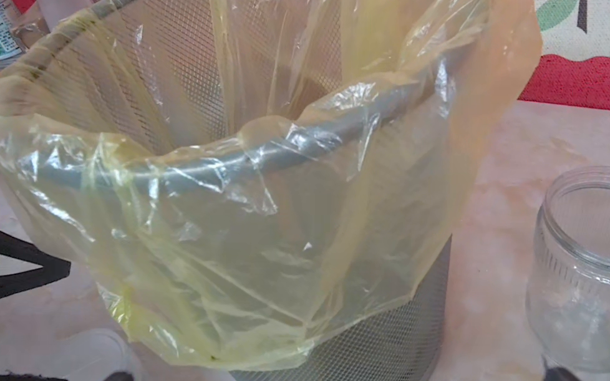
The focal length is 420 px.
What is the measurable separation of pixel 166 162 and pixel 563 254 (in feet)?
0.754

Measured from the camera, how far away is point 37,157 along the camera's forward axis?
0.139 meters

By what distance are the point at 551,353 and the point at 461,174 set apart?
236mm

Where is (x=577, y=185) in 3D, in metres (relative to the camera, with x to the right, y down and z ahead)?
(0.179, -0.003, 0.262)

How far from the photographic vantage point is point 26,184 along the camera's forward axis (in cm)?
14.3

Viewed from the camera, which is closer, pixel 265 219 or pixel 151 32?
pixel 265 219

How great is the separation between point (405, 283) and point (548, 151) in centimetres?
38.6

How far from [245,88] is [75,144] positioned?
20.5 cm

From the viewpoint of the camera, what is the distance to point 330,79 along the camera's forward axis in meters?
0.319

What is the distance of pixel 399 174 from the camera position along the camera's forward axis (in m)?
0.138

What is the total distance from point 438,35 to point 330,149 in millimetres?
78

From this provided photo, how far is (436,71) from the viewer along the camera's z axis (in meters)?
0.134

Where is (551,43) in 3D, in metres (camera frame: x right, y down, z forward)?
(0.319, -0.177, 0.509)

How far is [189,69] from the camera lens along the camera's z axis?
0.995ft

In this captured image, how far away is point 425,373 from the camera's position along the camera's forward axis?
12.41 inches

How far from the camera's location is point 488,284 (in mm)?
372

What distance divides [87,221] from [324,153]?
80 millimetres

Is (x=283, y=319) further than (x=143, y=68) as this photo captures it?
No

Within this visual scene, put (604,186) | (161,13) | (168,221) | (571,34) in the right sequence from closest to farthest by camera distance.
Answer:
(168,221), (604,186), (161,13), (571,34)

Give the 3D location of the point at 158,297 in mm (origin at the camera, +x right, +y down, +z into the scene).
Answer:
(-55, 37, 166)

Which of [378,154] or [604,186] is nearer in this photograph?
[378,154]

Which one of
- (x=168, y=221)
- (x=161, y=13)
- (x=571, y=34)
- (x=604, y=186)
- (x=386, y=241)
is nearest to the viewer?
(x=168, y=221)

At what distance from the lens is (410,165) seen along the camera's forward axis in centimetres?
13.8
